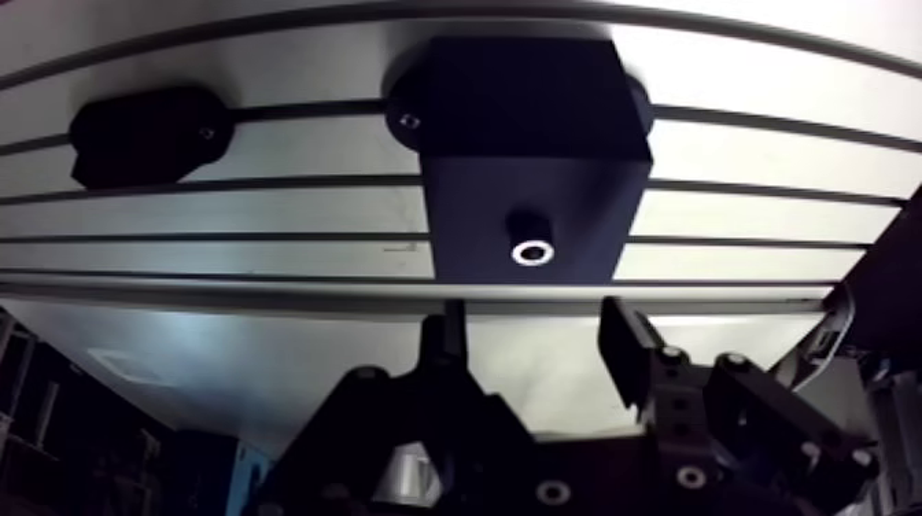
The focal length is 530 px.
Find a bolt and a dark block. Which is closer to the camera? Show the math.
Bolt: at (531, 250), depth ≈ 18.9 cm
Dark block: at (535, 153), depth ≈ 15.8 cm
Depths: 15.8 < 18.9
Closer: dark block
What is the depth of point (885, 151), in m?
0.215
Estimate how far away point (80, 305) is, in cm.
40.0
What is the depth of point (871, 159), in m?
0.222
